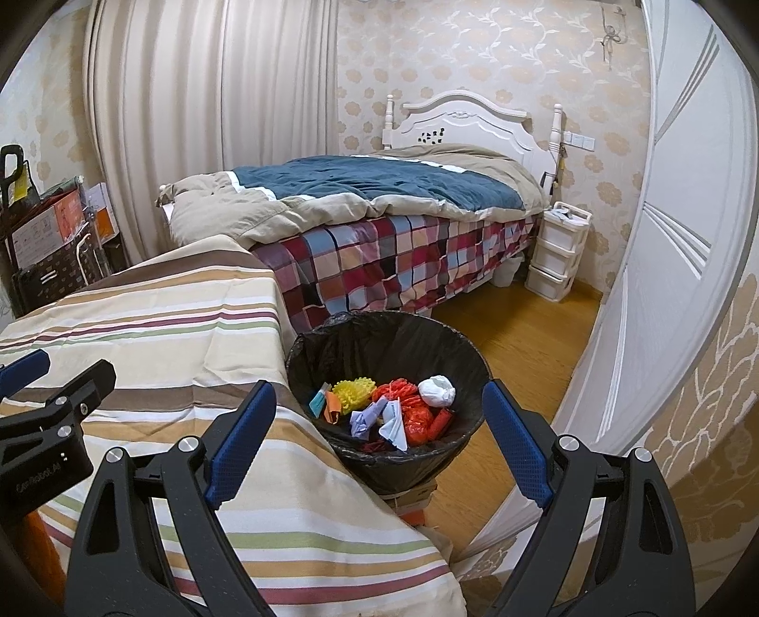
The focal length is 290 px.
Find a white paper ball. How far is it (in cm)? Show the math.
Pixel: (437, 390)
Edges: (423, 400), (452, 385)
Span in the image = √((452 - 423)² + (400 - 385)²) = 33 px
Real span ≈ 4.6 cm
Distance = focal length · real span / span in the image = 290 · 4.6 / 33 = 40.4 cm
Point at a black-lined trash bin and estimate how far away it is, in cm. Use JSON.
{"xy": [332, 342], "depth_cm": 44.0}
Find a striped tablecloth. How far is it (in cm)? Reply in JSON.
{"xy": [166, 323], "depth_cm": 30.4}
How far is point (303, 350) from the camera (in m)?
0.399
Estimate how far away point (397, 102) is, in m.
2.193
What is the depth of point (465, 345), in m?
0.416
